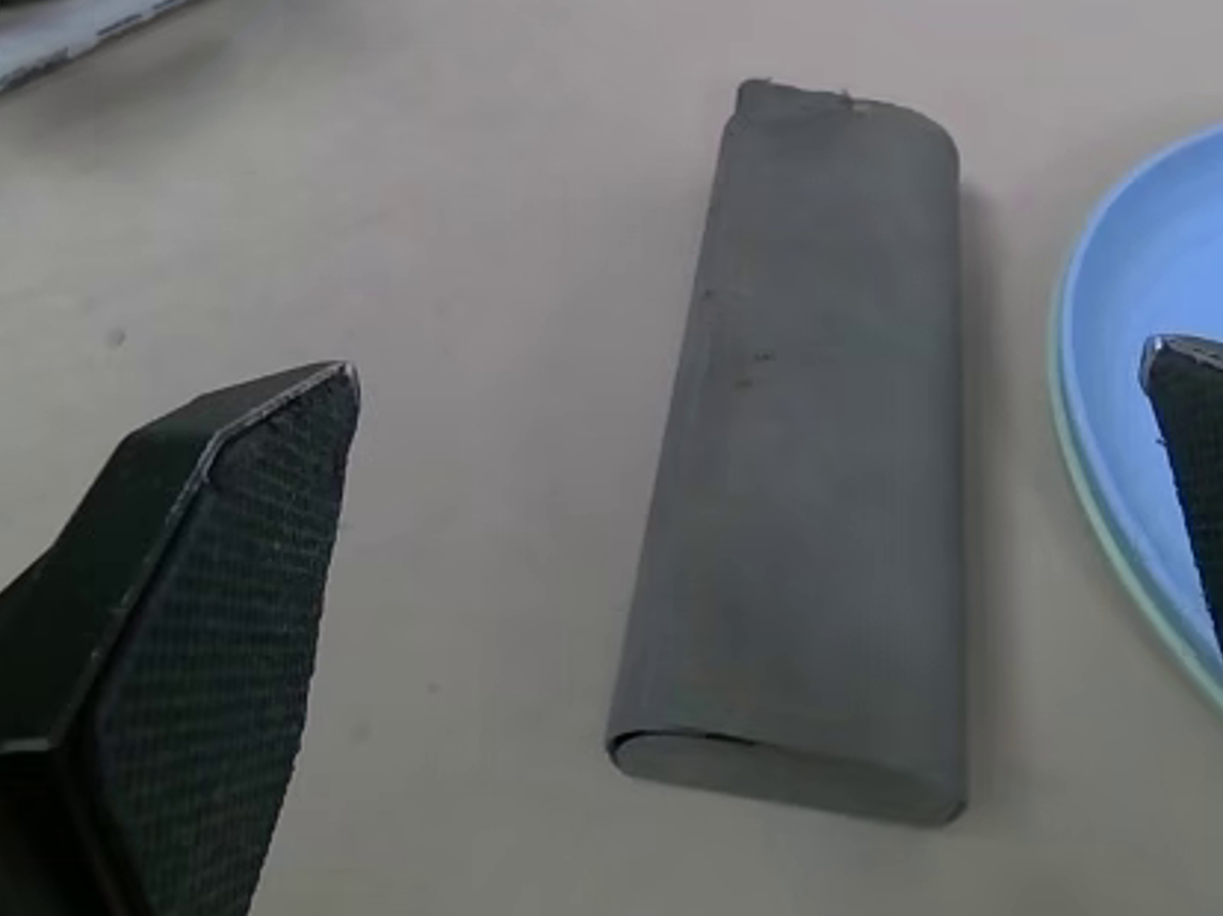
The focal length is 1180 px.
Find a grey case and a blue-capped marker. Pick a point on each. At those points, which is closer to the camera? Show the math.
Grey case: at (796, 619), depth ≈ 20.5 cm
Blue-capped marker: at (93, 16), depth ≈ 32.2 cm
Comparison: 20.5 < 32.2
Closer to the camera: grey case
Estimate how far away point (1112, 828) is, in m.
0.201
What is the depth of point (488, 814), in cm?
20.2
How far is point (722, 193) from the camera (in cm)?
26.7
